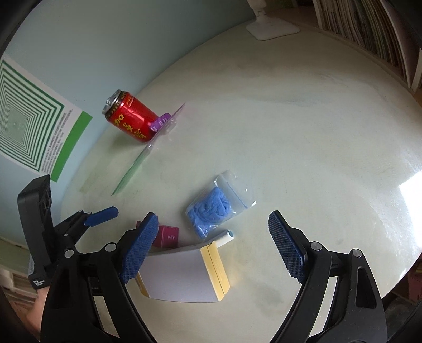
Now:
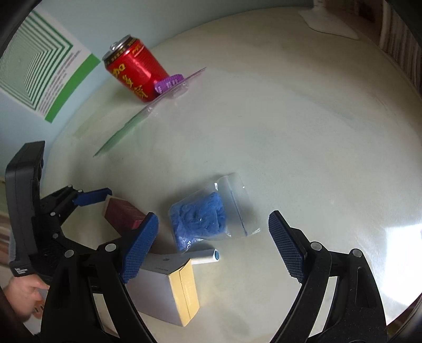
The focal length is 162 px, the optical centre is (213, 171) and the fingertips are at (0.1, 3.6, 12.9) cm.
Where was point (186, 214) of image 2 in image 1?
[199, 208]
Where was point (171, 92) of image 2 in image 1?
[164, 129]
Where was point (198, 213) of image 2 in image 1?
[207, 203]
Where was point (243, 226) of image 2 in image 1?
[243, 203]
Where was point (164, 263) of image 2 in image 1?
[192, 247]
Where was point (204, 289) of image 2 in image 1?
[230, 267]
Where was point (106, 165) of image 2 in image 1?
[124, 200]
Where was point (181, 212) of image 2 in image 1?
[195, 208]
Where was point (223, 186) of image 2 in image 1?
[220, 181]
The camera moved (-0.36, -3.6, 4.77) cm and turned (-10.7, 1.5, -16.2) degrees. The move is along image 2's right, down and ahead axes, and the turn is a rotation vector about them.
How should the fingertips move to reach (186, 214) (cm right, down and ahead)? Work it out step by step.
In image 1: (199, 208)
Lens distortion: small
Corrected for the turn = (199, 208) rotated by (10.7, -1.5, 16.2) degrees = (190, 172)
Disparity in y = 172 − 214 = -42 px
Pixels from centre = 172 − 171 = 1 px
Depth = (focal length × move down − pixels from centre × move ahead) / disparity = (162 × (-3.6) − 1 × 4.77) / (-42) = (-583.2 − 4.77) / (-42) = -587.97 / (-42) = 14.0 cm
Right of the camera = (x − centre x) × depth / focal length = (186 − 213) × 14.0 / 162 = -2.3 cm
Down from the camera = (y − centre y) × depth / focal length = (214 − 171) × 14.0 / 162 = 3.7 cm
From the fingertips = (right, down, depth) − fingertips = (-2.3, 3.7, 14.0) − (0.1, 3.6, 12.9) = (-2.4, 0.1, 1.1) cm
Would closing now pinch that exact spot? maybe
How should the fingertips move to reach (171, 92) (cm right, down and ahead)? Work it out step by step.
In image 1: (164, 129)
Lens distortion: too large to triangulate
Depth by eye ≈ 21.0 cm
Right of the camera ≈ -6.0 cm
Down from the camera ≈ -11.5 cm
From the fingertips = (right, down, depth) − fingertips = (-6.0, -11.5, 21.0) − (0.1, 3.6, 12.9) = (-6.1, -15.1, 8.1) cm
Would closing now pinch that exact spot? no
